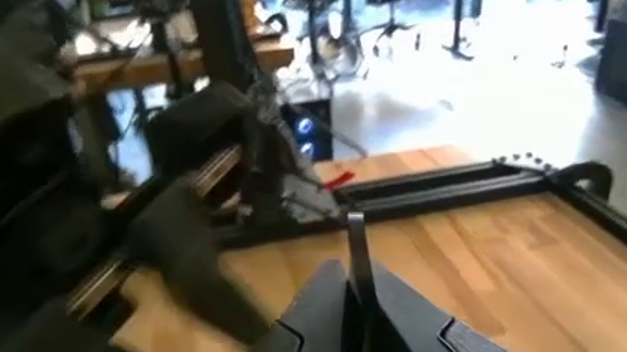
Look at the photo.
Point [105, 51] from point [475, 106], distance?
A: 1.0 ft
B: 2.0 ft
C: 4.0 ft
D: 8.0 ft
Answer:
D
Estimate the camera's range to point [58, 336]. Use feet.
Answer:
0.5 ft
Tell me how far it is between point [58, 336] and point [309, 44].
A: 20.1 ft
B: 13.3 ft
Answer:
B
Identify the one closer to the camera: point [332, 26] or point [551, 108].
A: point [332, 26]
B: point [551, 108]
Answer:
B
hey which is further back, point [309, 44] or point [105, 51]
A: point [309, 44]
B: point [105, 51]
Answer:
A
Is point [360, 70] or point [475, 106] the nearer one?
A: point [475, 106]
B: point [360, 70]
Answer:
A
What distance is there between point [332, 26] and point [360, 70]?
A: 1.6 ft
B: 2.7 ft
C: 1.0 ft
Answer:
A
